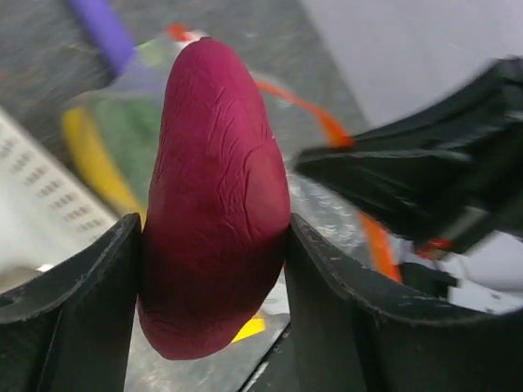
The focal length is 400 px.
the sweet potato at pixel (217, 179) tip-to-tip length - 0.10 meters.
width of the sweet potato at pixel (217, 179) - 0.05 meters.
